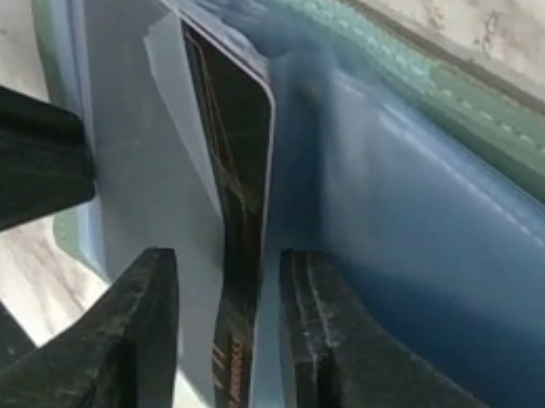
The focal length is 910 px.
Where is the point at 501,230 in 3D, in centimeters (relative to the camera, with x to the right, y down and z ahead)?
(2.9, 0.3, 11.5)

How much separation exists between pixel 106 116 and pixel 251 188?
45 millimetres

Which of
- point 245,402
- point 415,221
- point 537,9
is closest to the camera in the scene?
point 537,9

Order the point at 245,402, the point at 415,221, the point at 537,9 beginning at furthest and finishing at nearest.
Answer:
the point at 245,402 > the point at 415,221 > the point at 537,9

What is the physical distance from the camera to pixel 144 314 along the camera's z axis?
11.2 cm

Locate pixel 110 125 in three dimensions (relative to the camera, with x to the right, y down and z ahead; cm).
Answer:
(-3.1, -1.5, 17.5)

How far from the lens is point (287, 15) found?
0.448ft

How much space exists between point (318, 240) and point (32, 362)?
0.192ft

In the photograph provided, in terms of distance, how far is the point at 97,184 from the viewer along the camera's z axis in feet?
0.621

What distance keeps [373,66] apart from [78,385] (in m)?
0.062

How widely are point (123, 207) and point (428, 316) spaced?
7.5 centimetres

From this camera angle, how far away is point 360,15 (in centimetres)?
12.7

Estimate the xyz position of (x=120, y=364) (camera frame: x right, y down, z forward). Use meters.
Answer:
(-0.016, 0.017, 0.096)

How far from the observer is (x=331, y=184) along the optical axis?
0.453 ft

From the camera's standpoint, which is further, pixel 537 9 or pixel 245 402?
pixel 245 402

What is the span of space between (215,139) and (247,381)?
4.9cm

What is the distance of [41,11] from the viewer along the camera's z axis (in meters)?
0.203

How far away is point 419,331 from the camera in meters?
0.133

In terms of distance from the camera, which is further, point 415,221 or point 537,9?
point 415,221

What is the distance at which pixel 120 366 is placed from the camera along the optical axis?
0.096 meters

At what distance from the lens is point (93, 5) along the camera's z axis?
166 mm
